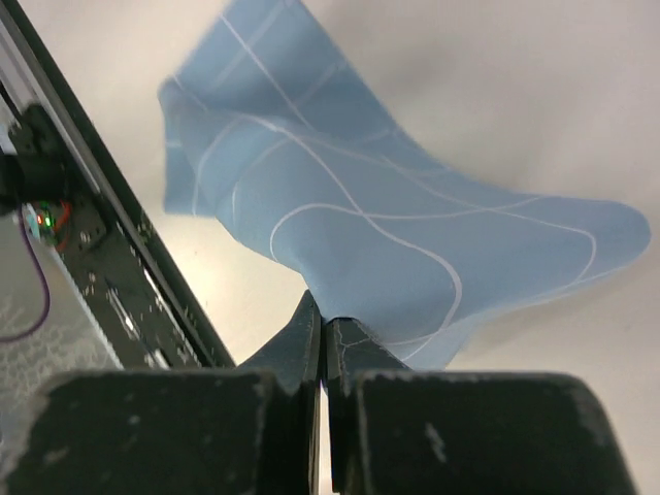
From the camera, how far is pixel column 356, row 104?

0.369 m

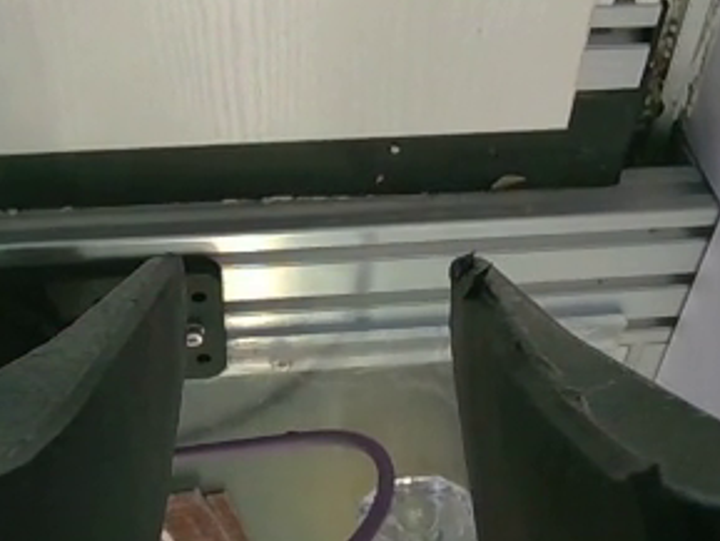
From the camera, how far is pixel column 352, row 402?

0.482 m

